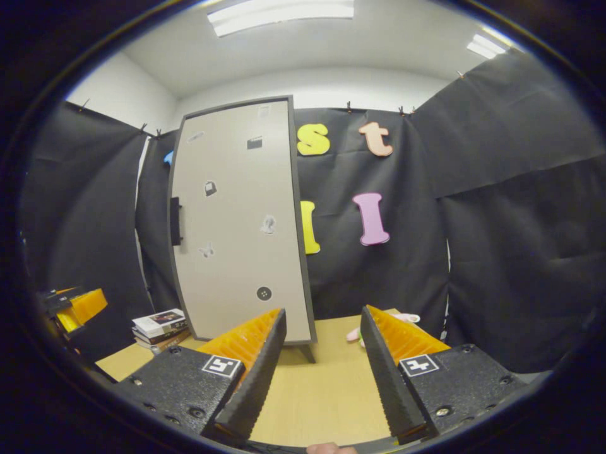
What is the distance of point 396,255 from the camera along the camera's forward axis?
1007 mm

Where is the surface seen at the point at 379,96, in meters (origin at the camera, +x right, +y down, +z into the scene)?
(0.532, -1.105, 1.119)

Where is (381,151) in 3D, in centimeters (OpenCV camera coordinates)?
(45.7, -51.3, 105.9)

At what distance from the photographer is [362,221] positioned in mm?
1047

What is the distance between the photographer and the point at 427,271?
3.187ft

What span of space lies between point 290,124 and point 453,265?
1131 millimetres

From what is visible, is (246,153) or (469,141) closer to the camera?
(246,153)

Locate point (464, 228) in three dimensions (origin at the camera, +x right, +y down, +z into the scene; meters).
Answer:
(0.835, 0.004, 0.810)

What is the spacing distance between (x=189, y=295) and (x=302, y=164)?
93.9cm

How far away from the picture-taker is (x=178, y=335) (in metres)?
0.631

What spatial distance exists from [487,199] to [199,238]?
1.160 m

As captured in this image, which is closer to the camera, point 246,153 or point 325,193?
point 246,153

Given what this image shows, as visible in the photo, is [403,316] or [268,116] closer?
[268,116]

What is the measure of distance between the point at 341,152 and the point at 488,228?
93.0 centimetres

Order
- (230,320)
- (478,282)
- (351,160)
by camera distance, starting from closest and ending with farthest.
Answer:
(230,320)
(478,282)
(351,160)

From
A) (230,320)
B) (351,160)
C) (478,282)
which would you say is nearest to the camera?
(230,320)

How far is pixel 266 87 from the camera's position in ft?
4.148

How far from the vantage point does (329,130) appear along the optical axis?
1123 millimetres

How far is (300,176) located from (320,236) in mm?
399

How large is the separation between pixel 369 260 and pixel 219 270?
785 mm

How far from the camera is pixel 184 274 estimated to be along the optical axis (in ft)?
1.664

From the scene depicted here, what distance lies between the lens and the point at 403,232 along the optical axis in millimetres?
1009

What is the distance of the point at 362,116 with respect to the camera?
1.120 m
